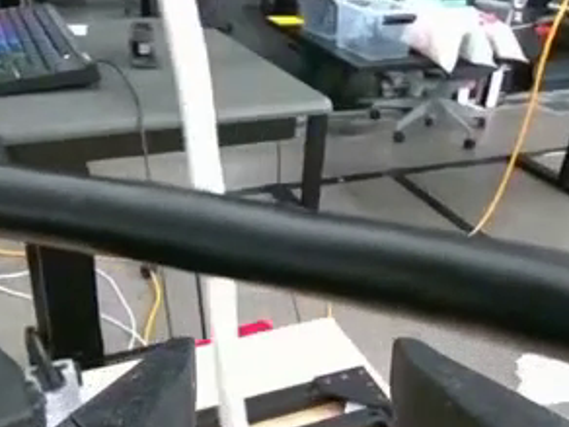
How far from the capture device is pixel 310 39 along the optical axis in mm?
2300

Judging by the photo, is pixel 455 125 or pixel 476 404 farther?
pixel 455 125

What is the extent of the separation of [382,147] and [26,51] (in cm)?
277.0

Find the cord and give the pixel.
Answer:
[209,236]

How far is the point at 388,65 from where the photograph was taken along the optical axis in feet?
6.789

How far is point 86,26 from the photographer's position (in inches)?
45.89

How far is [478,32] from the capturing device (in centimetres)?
208.6

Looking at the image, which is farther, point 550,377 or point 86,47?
point 550,377

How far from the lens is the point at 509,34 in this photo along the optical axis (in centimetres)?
217.2

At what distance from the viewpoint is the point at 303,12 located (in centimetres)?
239.1

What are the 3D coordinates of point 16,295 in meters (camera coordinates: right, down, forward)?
(-0.858, 0.261, 1.939)

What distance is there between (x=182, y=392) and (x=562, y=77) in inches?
176.45

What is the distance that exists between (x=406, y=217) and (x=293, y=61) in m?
0.833

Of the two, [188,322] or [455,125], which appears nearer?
[188,322]

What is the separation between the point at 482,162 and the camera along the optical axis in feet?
11.207

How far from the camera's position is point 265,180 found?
9.768 feet

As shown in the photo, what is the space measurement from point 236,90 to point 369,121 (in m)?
3.044

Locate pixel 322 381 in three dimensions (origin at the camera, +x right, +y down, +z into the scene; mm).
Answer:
(39, 178, 661)
